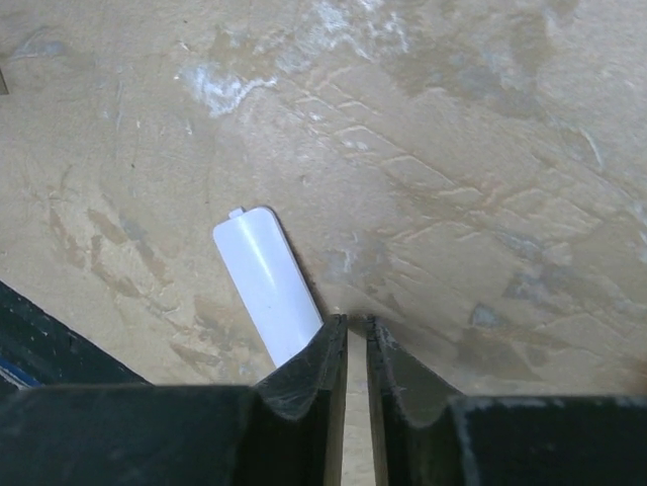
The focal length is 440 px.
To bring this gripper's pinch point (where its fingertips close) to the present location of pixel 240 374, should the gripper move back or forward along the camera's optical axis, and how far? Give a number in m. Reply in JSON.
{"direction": "forward", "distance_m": 0.039}

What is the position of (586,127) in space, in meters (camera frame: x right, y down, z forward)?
(0.067, -0.029, 0.106)

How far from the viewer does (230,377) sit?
0.189 m

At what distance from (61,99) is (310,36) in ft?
0.328

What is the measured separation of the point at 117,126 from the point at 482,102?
124 millimetres

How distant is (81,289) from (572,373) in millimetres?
199

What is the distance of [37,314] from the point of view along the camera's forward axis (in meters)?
0.226

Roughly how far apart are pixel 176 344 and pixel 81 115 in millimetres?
97

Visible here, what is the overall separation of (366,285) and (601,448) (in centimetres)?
11.8

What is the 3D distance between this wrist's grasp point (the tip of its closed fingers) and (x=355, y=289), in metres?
0.013

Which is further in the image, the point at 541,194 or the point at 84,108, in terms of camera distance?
the point at 84,108

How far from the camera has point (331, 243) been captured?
14.6 cm

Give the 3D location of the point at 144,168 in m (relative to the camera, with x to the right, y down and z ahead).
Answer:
(-0.064, -0.027, 0.164)

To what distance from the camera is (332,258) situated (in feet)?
0.487

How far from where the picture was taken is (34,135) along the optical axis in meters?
0.177

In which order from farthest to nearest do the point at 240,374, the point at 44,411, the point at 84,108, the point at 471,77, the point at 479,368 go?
the point at 240,374
the point at 84,108
the point at 479,368
the point at 471,77
the point at 44,411

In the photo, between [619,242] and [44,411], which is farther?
[619,242]

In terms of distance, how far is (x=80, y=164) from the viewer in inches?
6.85

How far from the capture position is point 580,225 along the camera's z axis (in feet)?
0.375

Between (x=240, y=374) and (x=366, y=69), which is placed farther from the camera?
(x=240, y=374)

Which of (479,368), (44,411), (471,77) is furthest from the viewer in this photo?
(479,368)

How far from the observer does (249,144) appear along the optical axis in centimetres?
14.4

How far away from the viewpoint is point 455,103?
0.116 m

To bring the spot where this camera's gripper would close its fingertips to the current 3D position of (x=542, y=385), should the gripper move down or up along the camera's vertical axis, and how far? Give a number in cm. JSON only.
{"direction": "down", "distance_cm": 1.8}

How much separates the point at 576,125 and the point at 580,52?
0.017m

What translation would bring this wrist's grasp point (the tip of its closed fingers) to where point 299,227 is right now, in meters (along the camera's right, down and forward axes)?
(-0.019, -0.033, 0.001)

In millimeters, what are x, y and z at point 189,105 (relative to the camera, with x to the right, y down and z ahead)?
(-43, -44, 147)
